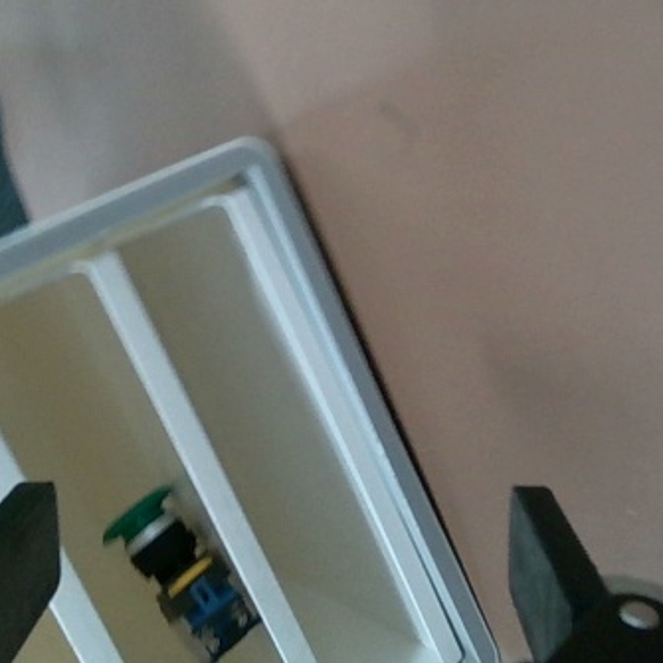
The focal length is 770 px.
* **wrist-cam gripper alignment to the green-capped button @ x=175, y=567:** 0.064 m left and 0.109 m down
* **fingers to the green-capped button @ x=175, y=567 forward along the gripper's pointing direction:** 0.185 m
